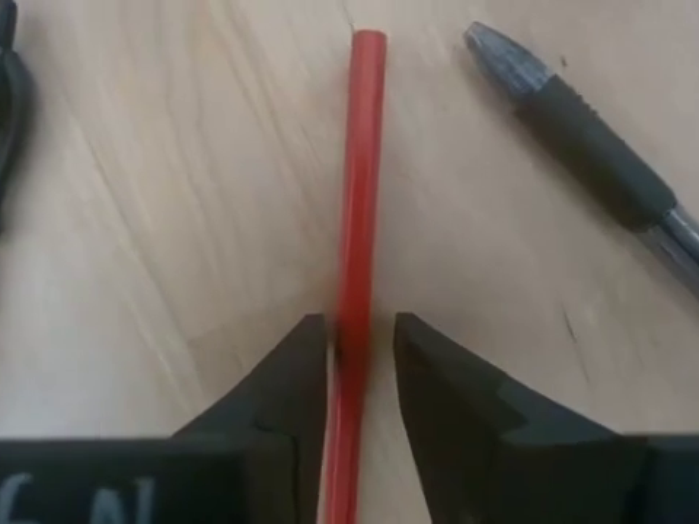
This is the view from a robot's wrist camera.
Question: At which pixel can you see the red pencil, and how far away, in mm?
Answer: (x=356, y=291), 104 mm

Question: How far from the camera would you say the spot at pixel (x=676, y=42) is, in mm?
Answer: About 98 mm.

